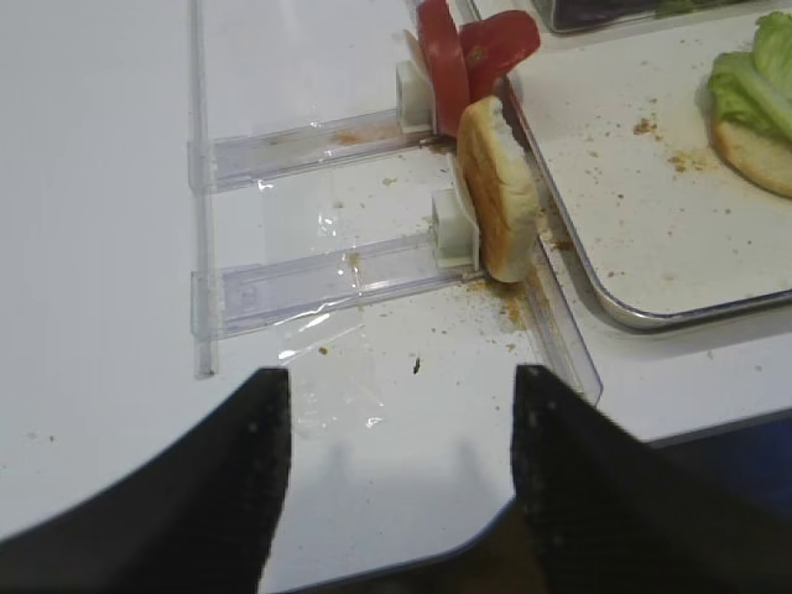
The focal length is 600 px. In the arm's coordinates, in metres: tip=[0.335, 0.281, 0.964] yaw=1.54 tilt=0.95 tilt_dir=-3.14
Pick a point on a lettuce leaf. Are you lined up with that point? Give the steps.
Lettuce leaf: at (749, 81)
Spot straight below the gripper: (416, 542)
Offset right in the picture: about 0.177 m
Offset up in the picture: about 0.205 m
Picture right, in the arm's axes = (cos(yaw), sin(yaw)) = (cos(1.54), sin(1.54)) = (0.031, 1.000)
Picture up, in the arm's axes = (-sin(yaw), cos(yaw)) = (-1.000, 0.031)
Move = offset right * picture right + offset up * picture up = 0.177 * (0.031, 1.000) + 0.205 * (-1.000, 0.031) = (-0.200, 0.183) m
Goal = tip + move = (0.335, 0.281) + (-0.200, 0.183) = (0.135, 0.464) m
Length of the move = sqrt((-0.200)^2 + 0.183^2) = 0.271 m
Lined up (within 0.02 m)? 0.271 >= 0.02, so no
